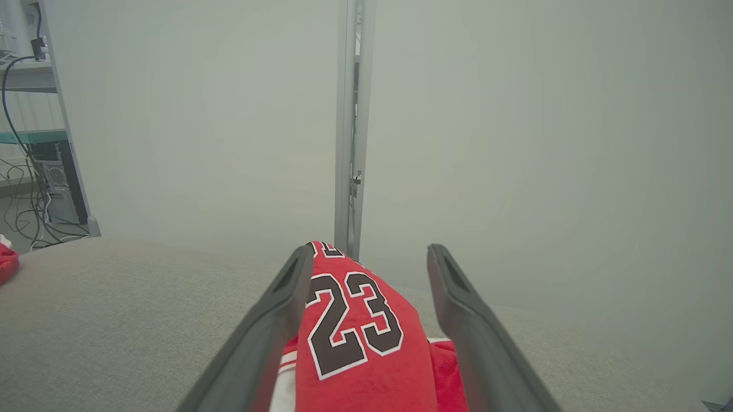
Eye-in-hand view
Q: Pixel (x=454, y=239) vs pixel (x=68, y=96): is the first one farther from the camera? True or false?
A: false
